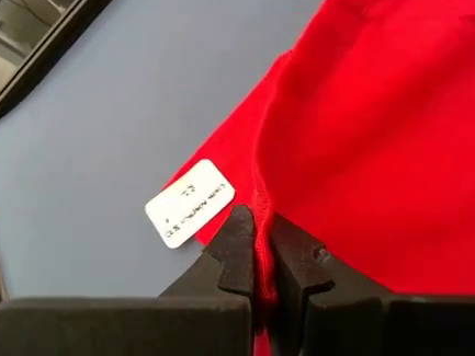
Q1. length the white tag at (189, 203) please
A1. I'd put the white tag at (189, 203) at 0.056 m.

